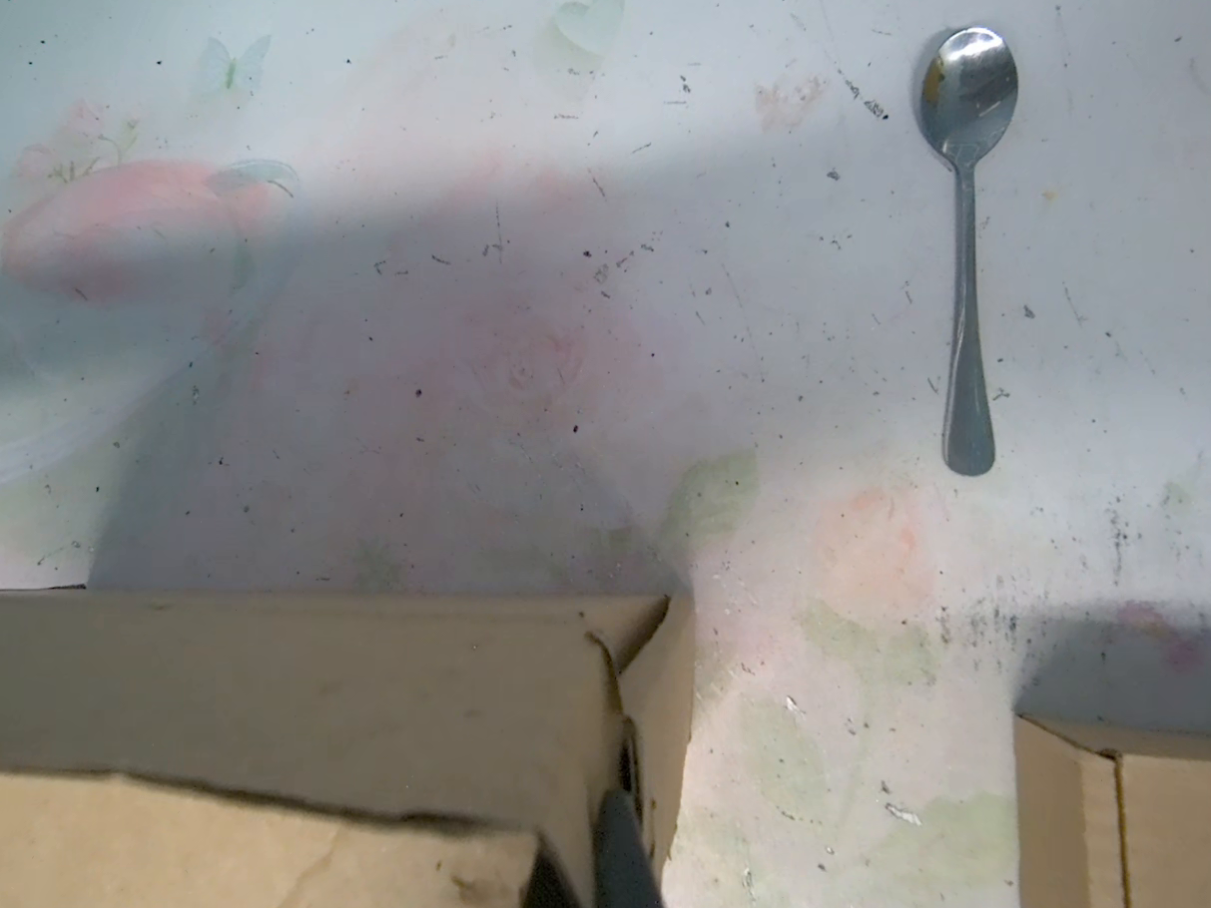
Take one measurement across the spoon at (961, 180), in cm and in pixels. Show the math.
Real span ≈ 16.2 cm
Edges: (945, 461), (971, 27)
Span in pixels = √((971 − 945)² + (461 − 27)²) = 435 px
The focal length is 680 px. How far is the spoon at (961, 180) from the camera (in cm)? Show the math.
Depth = focal length × real span ÷ span in pixels = 680 × 16.2 ÷ 435 = 25.3 cm
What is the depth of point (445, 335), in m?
0.309
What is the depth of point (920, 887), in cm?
23.3
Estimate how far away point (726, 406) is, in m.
0.277
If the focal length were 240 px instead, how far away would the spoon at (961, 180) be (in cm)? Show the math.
Depth = focal length × real span ÷ span in pixels = 240 × 16.2 ÷ 435 = 8.9 cm
